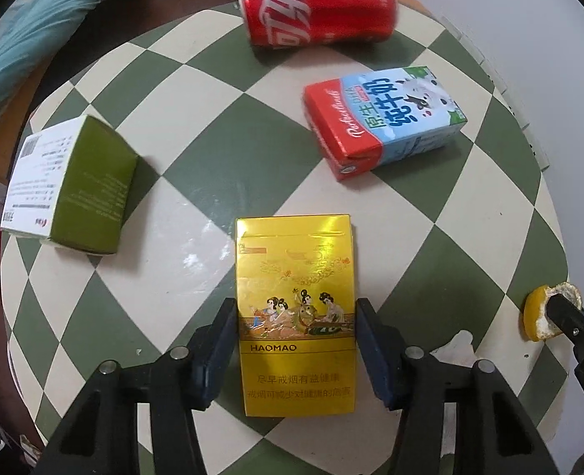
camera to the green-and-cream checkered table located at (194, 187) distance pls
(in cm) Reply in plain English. 15.0 cm.
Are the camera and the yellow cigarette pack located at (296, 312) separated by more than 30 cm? no
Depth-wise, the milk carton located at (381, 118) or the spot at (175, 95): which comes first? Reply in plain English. The milk carton located at (381, 118) sits closer.
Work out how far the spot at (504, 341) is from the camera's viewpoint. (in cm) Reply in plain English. 12.4 cm from the camera.
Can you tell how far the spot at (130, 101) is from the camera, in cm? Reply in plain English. Roughly 16.9 cm from the viewpoint.
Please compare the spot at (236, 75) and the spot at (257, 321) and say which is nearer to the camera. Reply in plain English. The spot at (257, 321).
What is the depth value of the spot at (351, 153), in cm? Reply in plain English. Roughly 12.0 cm from the viewpoint.
